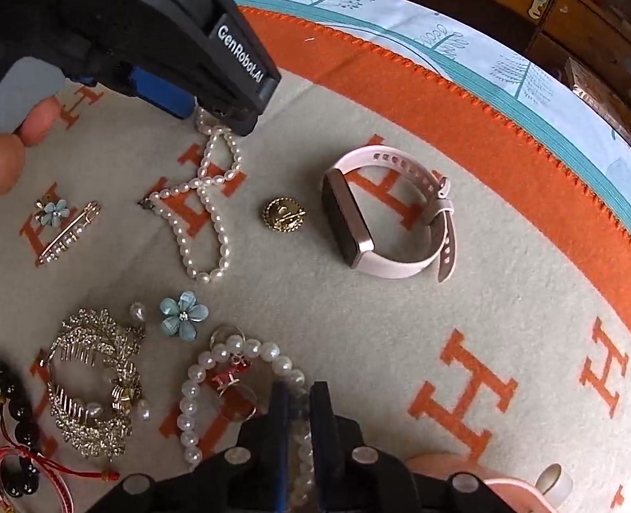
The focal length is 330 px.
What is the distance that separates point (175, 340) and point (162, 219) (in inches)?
2.56

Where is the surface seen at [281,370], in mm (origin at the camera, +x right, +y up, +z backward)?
(-14, -47, -130)

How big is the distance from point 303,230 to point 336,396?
0.077 metres

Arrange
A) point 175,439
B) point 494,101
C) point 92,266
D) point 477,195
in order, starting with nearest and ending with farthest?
point 175,439 < point 92,266 < point 477,195 < point 494,101

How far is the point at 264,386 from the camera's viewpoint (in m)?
0.128

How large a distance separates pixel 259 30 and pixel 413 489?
313mm

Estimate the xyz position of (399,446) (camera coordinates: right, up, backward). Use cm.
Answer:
(3.7, -7.9, -11.9)

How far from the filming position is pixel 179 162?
0.174 meters

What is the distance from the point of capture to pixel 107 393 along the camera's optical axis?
0.123 metres

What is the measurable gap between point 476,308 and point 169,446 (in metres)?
0.157

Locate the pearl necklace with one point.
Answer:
(203,205)

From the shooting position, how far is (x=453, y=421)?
12.3 centimetres

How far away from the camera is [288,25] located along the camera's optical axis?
0.237 m

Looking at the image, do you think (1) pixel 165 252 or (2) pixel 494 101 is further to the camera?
(2) pixel 494 101

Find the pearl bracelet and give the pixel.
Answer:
(190, 409)

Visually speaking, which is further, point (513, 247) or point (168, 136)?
point (168, 136)

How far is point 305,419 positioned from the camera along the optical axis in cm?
12.2

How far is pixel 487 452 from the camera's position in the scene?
11.7cm

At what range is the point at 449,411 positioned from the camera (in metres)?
0.125
